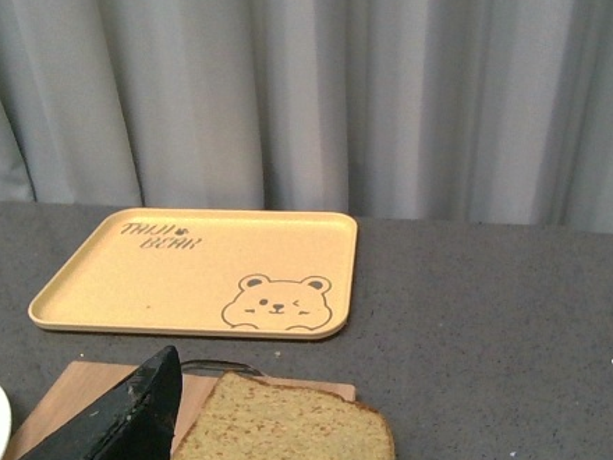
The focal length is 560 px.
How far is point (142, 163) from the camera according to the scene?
748 mm

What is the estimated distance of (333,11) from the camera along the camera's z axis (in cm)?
60.8

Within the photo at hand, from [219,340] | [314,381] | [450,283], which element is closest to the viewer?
[314,381]

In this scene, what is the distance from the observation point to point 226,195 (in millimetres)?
726

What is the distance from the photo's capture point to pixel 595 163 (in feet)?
2.16

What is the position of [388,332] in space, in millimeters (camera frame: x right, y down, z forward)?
(76, 95, 512)

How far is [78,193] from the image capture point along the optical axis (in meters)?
0.75

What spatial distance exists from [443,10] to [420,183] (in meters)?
0.20

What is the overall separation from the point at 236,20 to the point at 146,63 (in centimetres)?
12.0

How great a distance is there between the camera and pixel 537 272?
0.59 m

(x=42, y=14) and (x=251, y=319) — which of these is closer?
(x=251, y=319)

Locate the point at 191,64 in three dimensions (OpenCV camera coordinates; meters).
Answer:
(-0.128, -0.185, 0.635)

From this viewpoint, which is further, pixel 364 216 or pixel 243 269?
pixel 364 216

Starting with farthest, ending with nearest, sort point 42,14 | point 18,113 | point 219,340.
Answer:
1. point 18,113
2. point 42,14
3. point 219,340

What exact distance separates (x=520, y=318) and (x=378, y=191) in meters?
0.28

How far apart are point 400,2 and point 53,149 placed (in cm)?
46.7

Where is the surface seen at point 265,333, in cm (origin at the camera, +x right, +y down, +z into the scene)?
(-3.7, 9.4, 50.8)

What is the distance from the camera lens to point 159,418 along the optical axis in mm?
90

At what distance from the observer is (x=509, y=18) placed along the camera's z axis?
596 millimetres

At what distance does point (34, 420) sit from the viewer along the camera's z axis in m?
0.43

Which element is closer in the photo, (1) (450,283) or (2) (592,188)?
(1) (450,283)

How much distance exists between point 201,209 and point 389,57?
0.983ft
